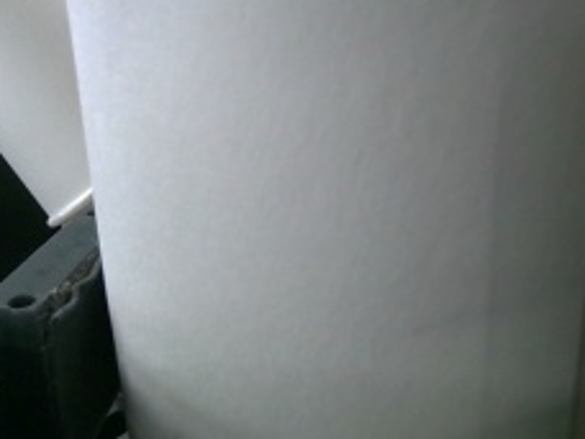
From the lens, the point at x=73, y=368 is about 73 mm away.
Of the point at x=257, y=388 and the point at x=52, y=65, the one farther from the camera is the point at x=52, y=65.
The z-distance from the camera to the point at x=21, y=293 is 70 mm.
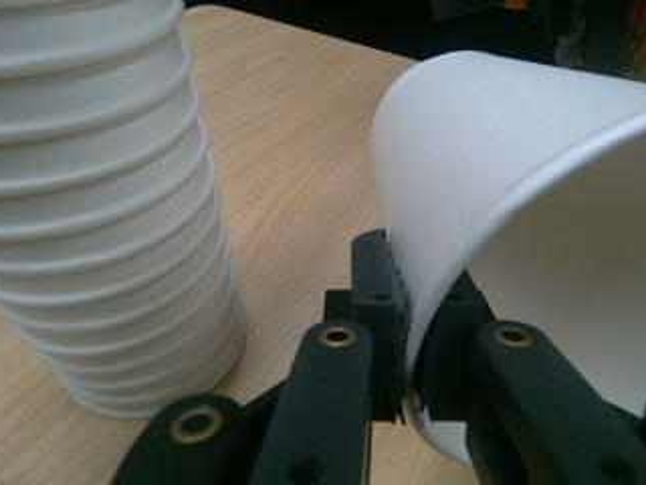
From the lens, the point at x=610, y=219 is about 145 mm away.
Of the point at x=525, y=136 and the point at x=3, y=128, the one farther from the camera is the point at x=3, y=128.
The z-distance from the camera to the point at x=101, y=45 is 106 mm.
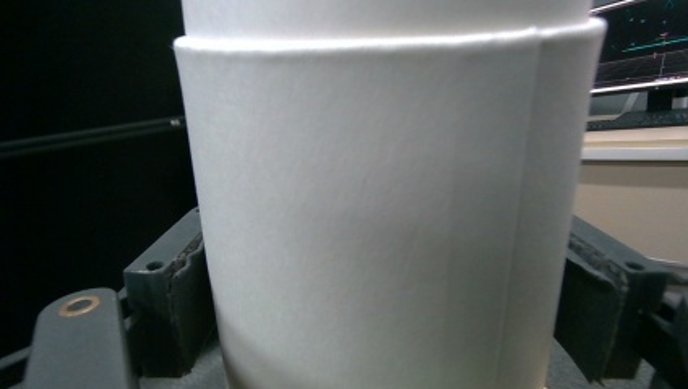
From the lens, the point at x=588, y=161 is about 1277 mm away.
Of the point at x=133, y=21 and the point at x=646, y=28, the one farther from the camera is the point at x=646, y=28.
The z-distance from the camera to the point at x=150, y=29 is 1046 mm.
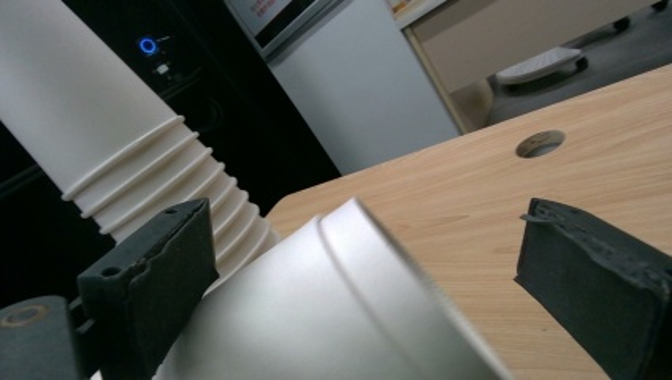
From the lens, the point at x=65, y=247 is about 1135 mm away.
Of the point at x=393, y=89 and the point at x=179, y=298, the one farther from the camera is the point at x=393, y=89.
The z-distance from the camera to the point at x=200, y=73 is 1602 mm.
